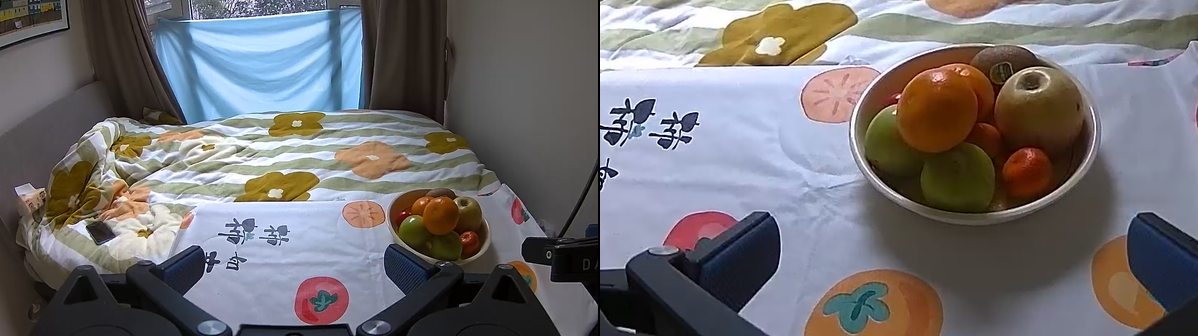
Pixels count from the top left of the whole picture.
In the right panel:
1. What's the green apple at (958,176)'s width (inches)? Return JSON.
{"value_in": 2.1}
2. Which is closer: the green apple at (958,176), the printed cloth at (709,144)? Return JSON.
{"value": "green apple"}
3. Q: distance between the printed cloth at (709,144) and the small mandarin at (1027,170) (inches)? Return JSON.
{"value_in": 11.5}
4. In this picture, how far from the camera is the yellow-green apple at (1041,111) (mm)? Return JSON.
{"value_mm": 403}
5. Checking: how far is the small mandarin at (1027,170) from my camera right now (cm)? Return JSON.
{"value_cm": 38.4}
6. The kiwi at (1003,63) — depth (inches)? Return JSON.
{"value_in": 18.3}
